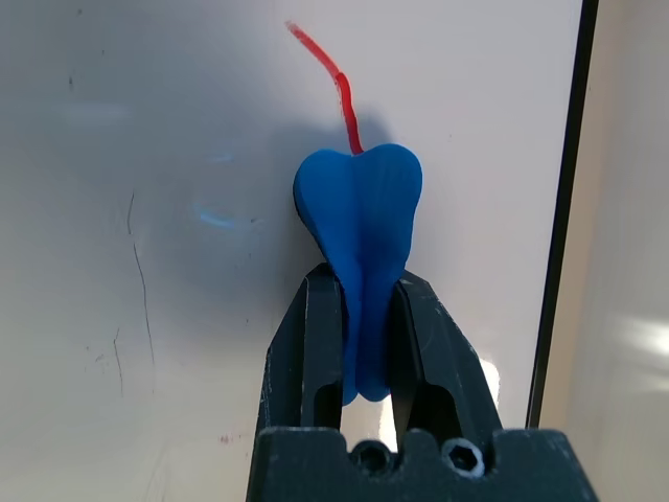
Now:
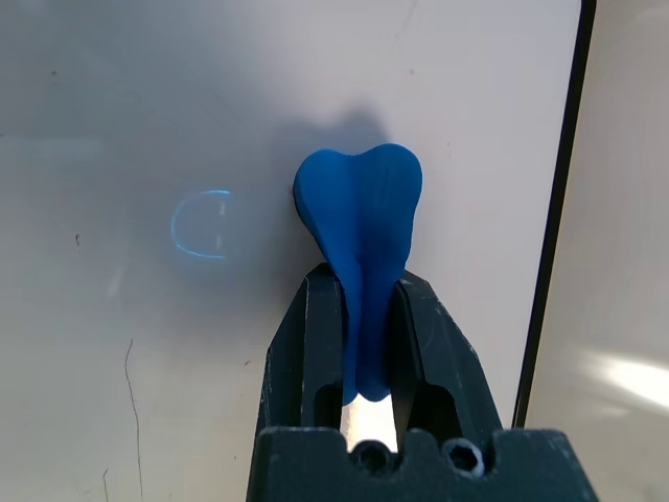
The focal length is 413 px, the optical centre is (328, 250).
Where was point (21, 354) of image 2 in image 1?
[27, 246]
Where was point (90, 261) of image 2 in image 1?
[90, 152]
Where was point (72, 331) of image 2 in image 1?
[75, 223]
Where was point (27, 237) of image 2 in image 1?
[28, 126]
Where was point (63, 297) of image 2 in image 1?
[65, 188]
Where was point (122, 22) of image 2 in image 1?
out of view
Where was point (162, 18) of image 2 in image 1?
out of view
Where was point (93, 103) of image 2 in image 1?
out of view
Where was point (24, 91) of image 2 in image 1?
out of view
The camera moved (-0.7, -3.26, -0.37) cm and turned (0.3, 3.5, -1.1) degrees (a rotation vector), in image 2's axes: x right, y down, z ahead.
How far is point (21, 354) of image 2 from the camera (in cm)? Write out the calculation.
Same point in image 1: (27, 246)
Lens distortion: small
Corrected for the turn = (27, 246) rotated by (-0.3, -3.5, 1.1) degrees = (-13, 242)
Parallax in y = 242 - 354 = -112 px
Pixels from centre = 242 - 250 = -8 px
Depth = (focal length * move down - pixels from centre * move ahead) / parallax = (413 * (-3.26) - (-8) * (-0.37)) / (-112) = (-1346.38 - 2.96) / (-112) = -1349.34 / (-112) = 12.0 cm
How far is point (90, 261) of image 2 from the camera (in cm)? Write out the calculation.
Same point in image 1: (90, 152)
Lens distortion: small
Corrected for the turn = (90, 152) rotated by (-0.3, -3.5, 1.1) degrees = (57, 146)
Parallax in y = 146 - 261 = -115 px
Pixels from centre = 146 - 250 = -104 px
Depth = (focal length * move down - pixels from centre * move ahead) / parallax = (413 * (-3.26) - (-104) * (-0.37)) / (-115) = (-1346.38 - 38.48) / (-115) = -1384.86 / (-115) = 12.0 cm
